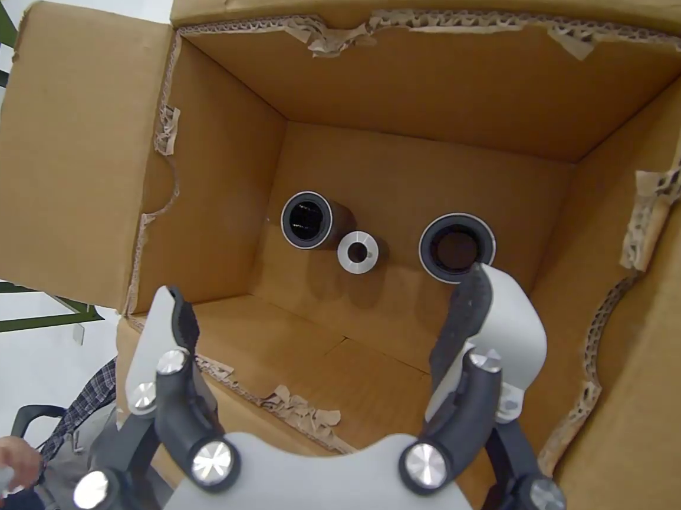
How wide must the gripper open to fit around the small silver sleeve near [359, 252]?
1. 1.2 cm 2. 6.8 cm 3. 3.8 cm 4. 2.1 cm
3.
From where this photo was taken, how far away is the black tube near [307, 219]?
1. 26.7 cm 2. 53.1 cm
1.
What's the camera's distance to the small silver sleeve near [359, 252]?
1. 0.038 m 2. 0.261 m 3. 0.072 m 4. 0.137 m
2.
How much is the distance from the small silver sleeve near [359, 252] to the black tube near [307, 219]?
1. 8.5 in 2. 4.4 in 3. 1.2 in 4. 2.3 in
4.
